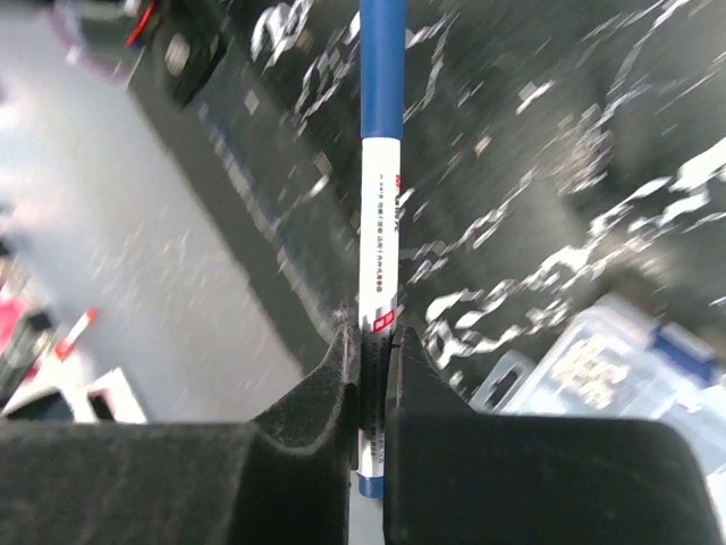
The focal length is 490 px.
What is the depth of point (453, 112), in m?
0.256
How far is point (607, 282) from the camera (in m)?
0.241
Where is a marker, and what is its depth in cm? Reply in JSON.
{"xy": [374, 215], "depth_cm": 12.8}
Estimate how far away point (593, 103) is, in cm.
21.9
